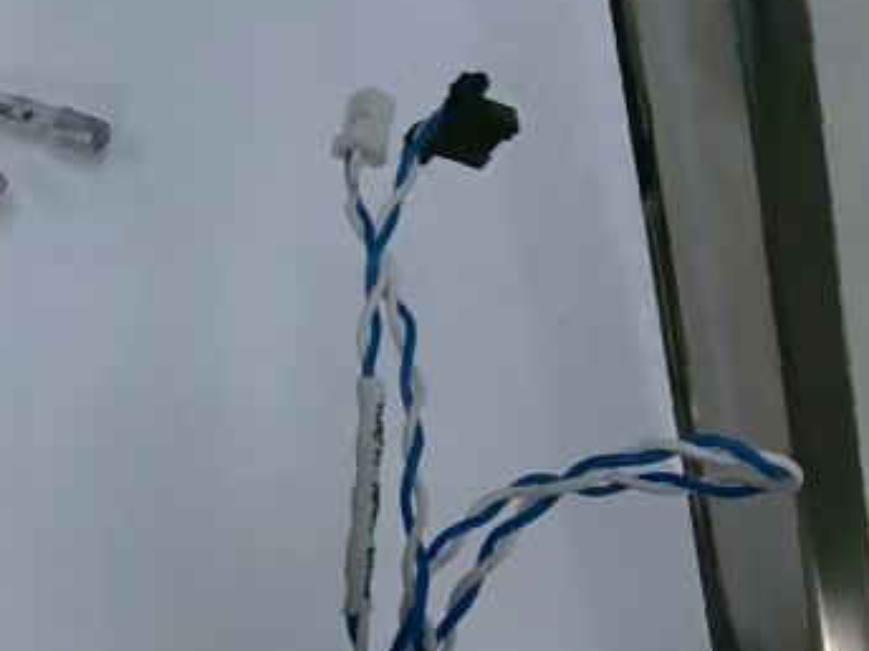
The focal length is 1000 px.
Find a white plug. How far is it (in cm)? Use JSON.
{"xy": [367, 122], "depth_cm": 18.3}
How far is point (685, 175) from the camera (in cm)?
17.8
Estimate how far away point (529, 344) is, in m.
0.193
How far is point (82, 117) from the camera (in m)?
0.180
